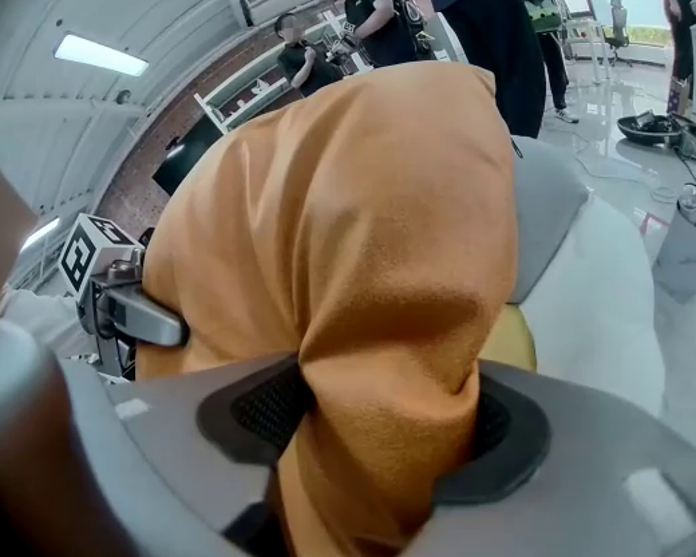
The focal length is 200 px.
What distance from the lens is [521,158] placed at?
0.775ft

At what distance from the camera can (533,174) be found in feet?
0.756

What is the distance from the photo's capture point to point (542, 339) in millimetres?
255

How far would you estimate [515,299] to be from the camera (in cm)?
33.2

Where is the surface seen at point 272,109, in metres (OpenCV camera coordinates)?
(-1.206, -2.469, 2.349)

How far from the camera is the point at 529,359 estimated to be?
270mm

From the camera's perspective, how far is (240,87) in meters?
1.972

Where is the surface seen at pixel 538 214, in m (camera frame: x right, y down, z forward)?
(0.323, -0.101, 0.245)

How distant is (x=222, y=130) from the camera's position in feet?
6.580

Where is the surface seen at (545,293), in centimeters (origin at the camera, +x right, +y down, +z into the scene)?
(35.1, 3.9, 26.8)

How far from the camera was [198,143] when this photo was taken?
211.0cm

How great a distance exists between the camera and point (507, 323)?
0.331 metres
